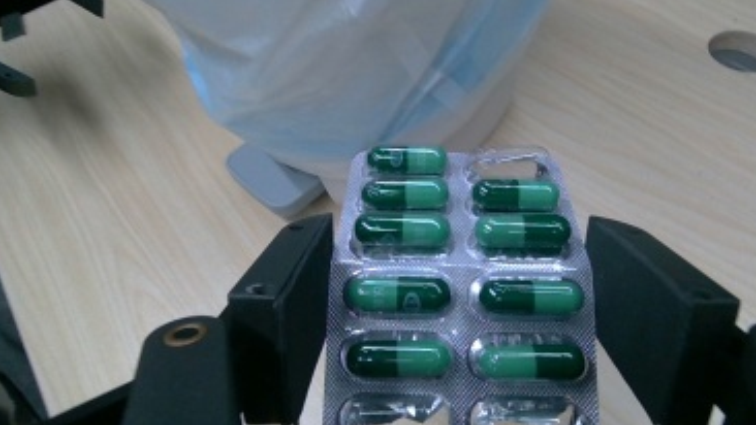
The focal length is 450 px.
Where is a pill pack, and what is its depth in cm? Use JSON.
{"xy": [459, 306], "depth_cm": 8.3}
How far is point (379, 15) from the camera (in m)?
0.163
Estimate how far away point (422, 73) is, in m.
0.196
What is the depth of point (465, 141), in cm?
28.7
